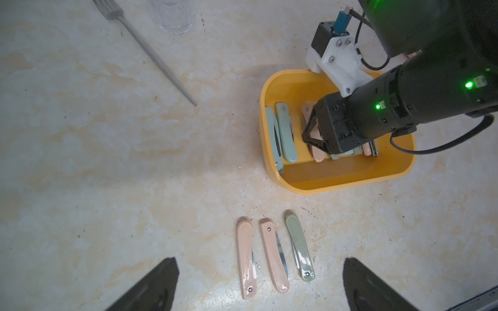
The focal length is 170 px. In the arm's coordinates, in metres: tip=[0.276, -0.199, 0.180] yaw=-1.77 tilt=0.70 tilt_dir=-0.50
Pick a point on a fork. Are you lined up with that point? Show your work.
Fork: at (109, 12)
Where the gripper would land if it went straight down: (224, 219)
Error right in the picture: about -0.179 m
Error up in the picture: about 0.286 m
Picture right, in the arm's axes = (cos(yaw), sin(yaw)) = (cos(-1.77), sin(-1.77)) = (-0.198, -0.980)
Picture up, in the arm's axes = (-sin(yaw), cos(yaw)) = (0.980, -0.198)
Move = error right * picture right + error up * picture up = -0.179 * (-0.198, -0.980) + 0.286 * (0.980, -0.198) = (0.316, 0.119) m
New position = tip + move = (0.276, -0.199) + (0.316, 0.119) = (0.592, -0.080) m
Length of the move = sqrt(0.316^2 + 0.119^2) = 0.338 m
Lined up (within 0.02 m)? 0.338 >= 0.02, so no
